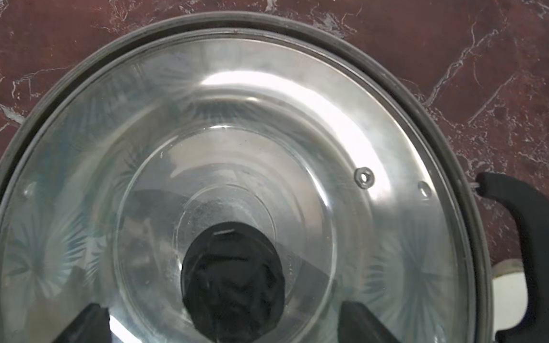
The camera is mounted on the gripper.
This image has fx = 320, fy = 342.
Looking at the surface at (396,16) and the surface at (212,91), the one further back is the surface at (396,16).
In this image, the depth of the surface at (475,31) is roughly 33.9 cm.
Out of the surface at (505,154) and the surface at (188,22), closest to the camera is the surface at (188,22).
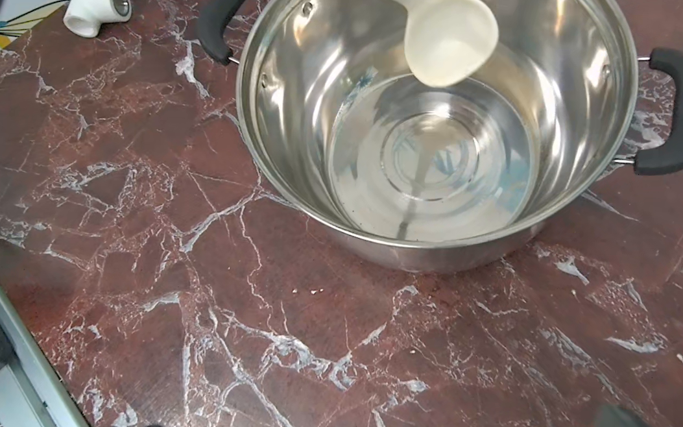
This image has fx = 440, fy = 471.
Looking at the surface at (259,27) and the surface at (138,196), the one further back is the surface at (138,196).
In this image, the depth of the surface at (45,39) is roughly 55.0 cm.
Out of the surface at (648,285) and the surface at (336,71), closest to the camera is the surface at (648,285).
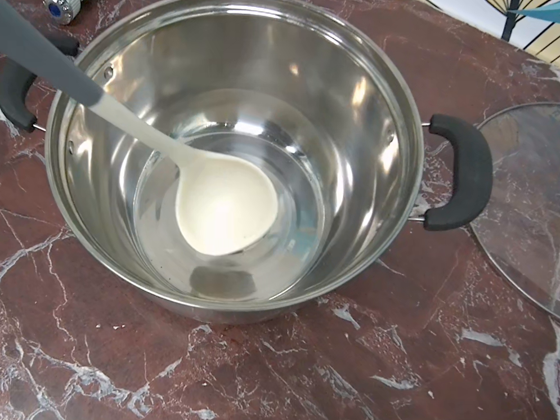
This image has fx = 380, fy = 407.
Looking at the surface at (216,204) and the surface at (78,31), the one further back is the surface at (78,31).
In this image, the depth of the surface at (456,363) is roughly 33.5 cm.
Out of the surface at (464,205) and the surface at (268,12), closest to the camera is the surface at (464,205).
